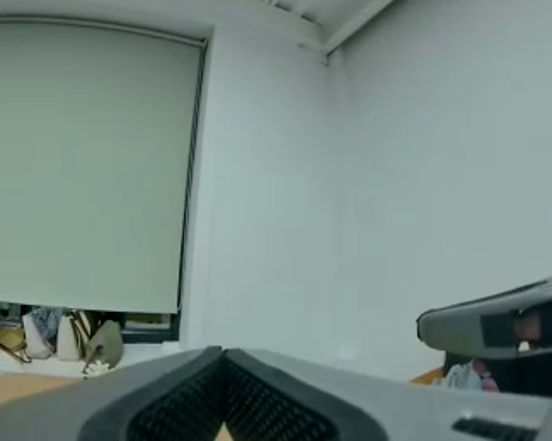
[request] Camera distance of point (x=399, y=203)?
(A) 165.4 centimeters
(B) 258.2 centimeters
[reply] (A) 165.4 centimeters
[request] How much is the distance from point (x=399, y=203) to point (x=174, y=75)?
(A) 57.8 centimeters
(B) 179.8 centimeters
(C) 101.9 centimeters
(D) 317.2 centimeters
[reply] (B) 179.8 centimeters
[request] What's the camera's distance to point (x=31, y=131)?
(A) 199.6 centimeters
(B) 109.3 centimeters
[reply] (B) 109.3 centimeters
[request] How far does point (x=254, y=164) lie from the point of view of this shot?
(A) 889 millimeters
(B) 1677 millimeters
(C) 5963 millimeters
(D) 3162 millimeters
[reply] (B) 1677 millimeters
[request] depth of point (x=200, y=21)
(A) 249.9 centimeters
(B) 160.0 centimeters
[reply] (B) 160.0 centimeters
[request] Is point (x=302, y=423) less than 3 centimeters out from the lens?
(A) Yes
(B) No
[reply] (B) No
